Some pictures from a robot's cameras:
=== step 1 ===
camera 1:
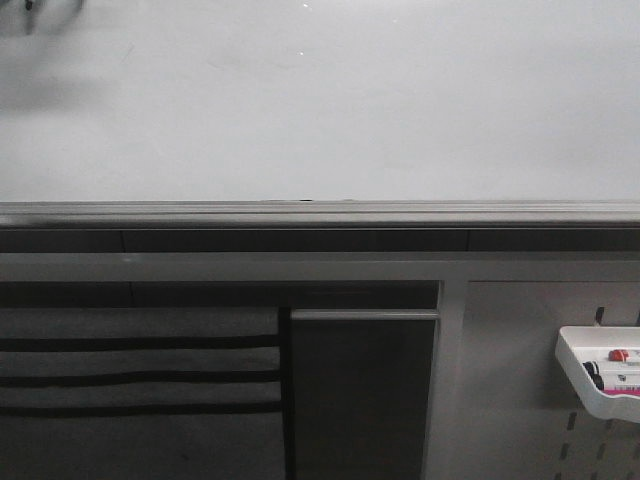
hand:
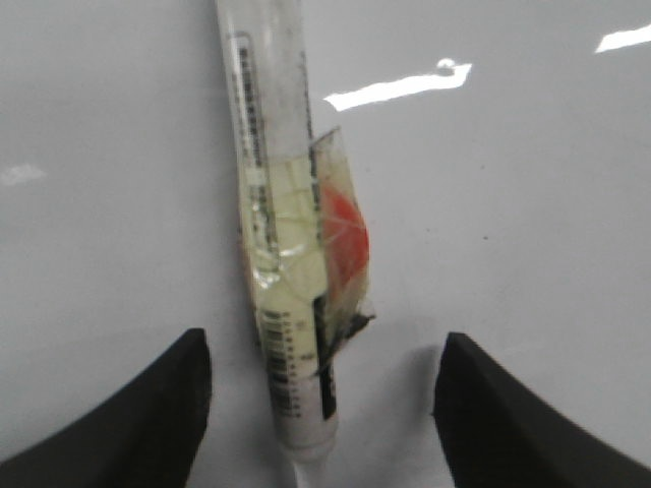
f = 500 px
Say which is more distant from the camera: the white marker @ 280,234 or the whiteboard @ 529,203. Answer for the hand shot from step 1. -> the whiteboard
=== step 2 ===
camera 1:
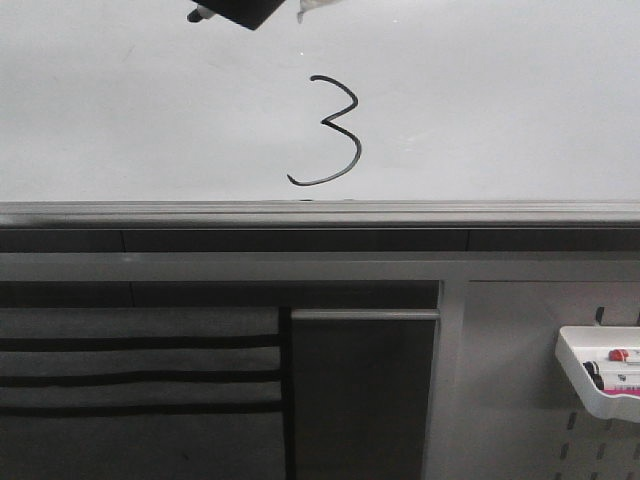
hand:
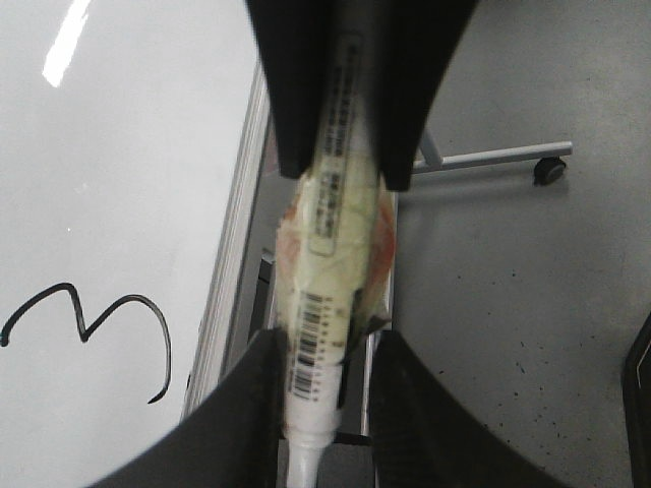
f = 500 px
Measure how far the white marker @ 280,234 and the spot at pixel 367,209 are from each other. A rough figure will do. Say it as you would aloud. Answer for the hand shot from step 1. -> three centimetres
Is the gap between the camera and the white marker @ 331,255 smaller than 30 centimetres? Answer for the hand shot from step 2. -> yes
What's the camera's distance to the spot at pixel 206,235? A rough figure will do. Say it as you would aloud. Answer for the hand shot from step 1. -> twelve centimetres
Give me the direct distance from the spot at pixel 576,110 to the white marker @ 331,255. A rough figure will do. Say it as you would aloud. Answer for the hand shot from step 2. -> one hundred twenty-four centimetres
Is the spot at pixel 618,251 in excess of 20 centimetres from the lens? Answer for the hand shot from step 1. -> no
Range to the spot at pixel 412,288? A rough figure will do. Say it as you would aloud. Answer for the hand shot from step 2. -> one hundred fifteen centimetres
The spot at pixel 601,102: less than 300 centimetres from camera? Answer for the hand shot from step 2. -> yes
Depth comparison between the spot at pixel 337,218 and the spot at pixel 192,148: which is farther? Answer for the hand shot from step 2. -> the spot at pixel 192,148
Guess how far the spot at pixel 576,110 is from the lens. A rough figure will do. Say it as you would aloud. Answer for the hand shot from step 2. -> one hundred seventeen centimetres
